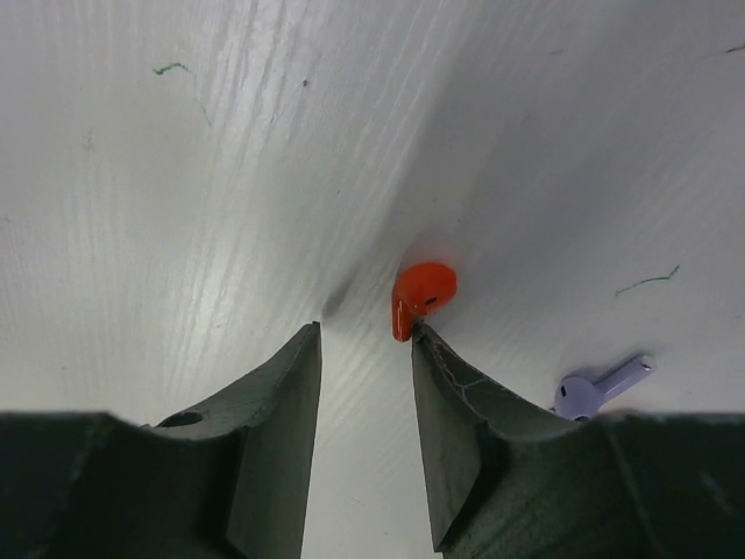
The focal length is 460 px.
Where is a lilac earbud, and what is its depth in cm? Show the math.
Pixel: (580, 396)
Opposite edges: (554, 404), (640, 380)
Apparent size = √((640 - 554)² + (404 - 380)²) = 89 px
True size ≈ 2.7 cm
Distance from the camera = focal length × true size / apparent size = 460 × 2.7 / 89 = 14.0 cm
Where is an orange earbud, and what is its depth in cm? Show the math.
Pixel: (425, 288)
Opposite edges: (398, 277), (431, 312)
Apparent size = √((431 - 398)² + (312 - 277)²) = 48 px
True size ≈ 1.4 cm
Distance from the camera = focal length × true size / apparent size = 460 × 1.4 / 48 = 13.4 cm
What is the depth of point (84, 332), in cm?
18.6
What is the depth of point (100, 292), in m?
0.169
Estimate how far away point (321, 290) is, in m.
0.148
